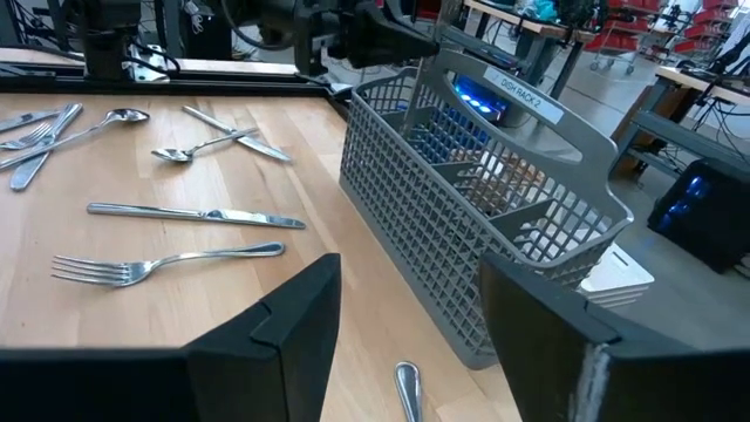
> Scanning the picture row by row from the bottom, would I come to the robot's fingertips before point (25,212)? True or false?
true
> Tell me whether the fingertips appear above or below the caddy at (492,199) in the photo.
below
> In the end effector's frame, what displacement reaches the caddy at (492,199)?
right by 0.105 m, down by 0.066 m and forward by 0.259 m
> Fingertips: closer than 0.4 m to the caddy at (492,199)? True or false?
true
